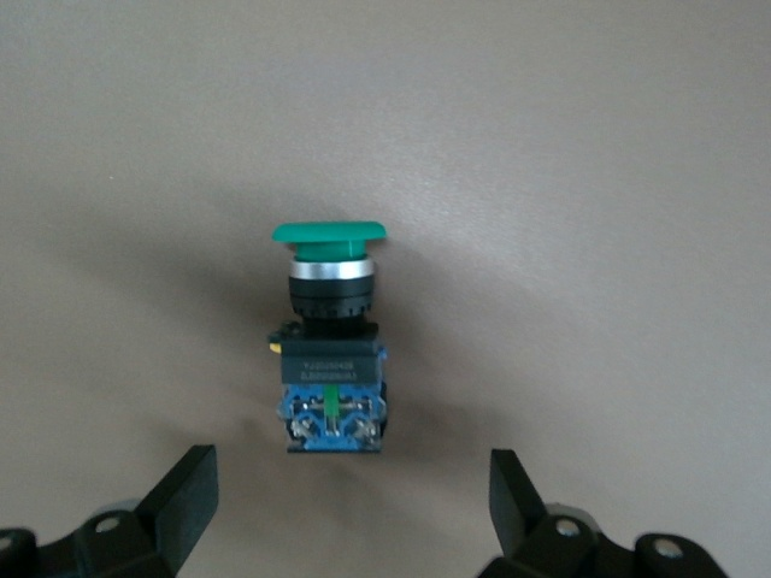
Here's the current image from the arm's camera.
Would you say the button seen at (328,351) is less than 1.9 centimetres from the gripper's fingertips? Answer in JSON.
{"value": false}
